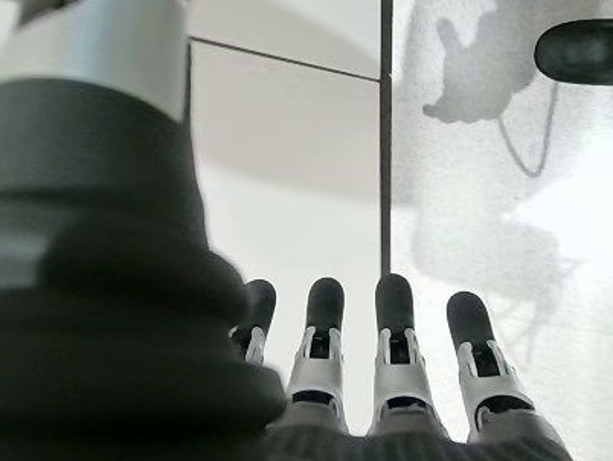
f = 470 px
The point at (552, 357) appears at a camera distance of 60.3 cm.
The photo places the point at (292, 109) at a depth of 39.5 cm.
The point at (482, 77) has a depth from the camera of 56.0 cm.
The actual distance between the point at (327, 347) and the point at (482, 77) is close to 51.4 cm.
Relative to the camera, the point at (205, 138) is deeper than the point at (327, 347) by 17.3 cm.
Between the point at (313, 54) and the point at (596, 362), the one closer to the camera is the point at (313, 54).
Taking depth into account, the point at (596, 362) and the point at (292, 109) are 48.4 cm apart.
